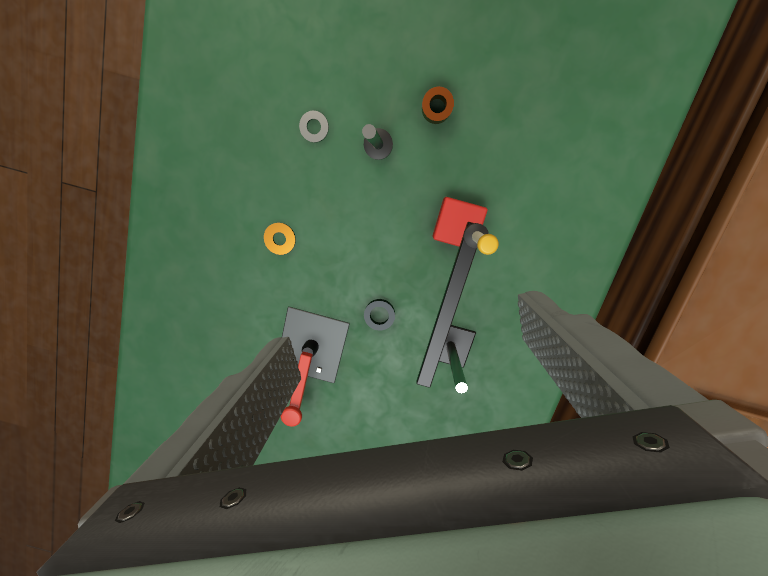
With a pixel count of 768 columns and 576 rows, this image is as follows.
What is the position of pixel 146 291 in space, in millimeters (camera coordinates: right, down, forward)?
(-414, 6, 657)

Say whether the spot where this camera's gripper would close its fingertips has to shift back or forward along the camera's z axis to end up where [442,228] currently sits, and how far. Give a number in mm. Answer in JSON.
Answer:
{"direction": "forward", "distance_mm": 383}

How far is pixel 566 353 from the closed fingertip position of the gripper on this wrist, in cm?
8.0

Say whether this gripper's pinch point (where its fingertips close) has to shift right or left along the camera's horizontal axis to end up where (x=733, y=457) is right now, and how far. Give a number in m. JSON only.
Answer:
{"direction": "right", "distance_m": 0.040}

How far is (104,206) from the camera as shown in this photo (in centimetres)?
149.6

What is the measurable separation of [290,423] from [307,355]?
0.13m

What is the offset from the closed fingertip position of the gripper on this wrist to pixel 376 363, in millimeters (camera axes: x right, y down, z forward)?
(-23, 108, 480)

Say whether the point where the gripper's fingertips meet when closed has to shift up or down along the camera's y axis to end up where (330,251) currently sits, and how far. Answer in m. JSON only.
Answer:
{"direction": "up", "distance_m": 0.084}

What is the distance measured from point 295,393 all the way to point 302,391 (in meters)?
0.01

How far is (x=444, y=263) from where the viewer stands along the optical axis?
0.61m

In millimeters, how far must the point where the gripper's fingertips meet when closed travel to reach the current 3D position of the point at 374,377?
507

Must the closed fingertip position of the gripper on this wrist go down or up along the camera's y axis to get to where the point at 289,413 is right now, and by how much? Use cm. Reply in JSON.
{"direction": "down", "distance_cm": 18.8}

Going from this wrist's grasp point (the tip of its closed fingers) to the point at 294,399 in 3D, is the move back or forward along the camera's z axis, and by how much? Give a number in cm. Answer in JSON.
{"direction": "forward", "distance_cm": 46.2}

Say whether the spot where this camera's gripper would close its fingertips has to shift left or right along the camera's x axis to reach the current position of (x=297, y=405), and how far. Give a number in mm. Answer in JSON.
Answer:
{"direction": "left", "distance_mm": 158}

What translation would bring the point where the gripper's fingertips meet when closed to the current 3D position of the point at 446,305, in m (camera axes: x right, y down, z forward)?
(0.069, -0.002, 0.291)

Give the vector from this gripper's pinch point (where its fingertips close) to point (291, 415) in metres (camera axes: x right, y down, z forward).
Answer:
(-0.167, 0.192, 0.456)

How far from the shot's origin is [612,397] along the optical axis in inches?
3.69

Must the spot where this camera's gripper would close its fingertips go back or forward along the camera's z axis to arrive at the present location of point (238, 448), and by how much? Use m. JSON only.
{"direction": "back", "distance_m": 0.058}

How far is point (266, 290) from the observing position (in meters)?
0.64
